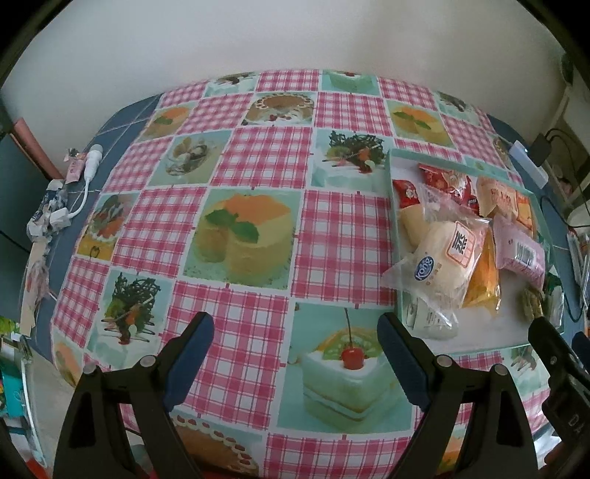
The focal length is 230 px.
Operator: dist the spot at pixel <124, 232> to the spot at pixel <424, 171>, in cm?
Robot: 40.8 cm
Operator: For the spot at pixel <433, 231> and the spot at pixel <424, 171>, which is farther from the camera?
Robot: the spot at pixel <424, 171>
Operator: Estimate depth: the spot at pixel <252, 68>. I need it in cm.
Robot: 40.1 cm
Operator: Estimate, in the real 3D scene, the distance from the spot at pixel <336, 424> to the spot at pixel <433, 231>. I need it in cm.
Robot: 17.3 cm
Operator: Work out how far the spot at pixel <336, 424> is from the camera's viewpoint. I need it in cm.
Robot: 14.4 cm
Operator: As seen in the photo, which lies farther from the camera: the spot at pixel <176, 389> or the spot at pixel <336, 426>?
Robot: the spot at pixel <336, 426>
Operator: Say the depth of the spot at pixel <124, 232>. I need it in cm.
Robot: 25.1 cm
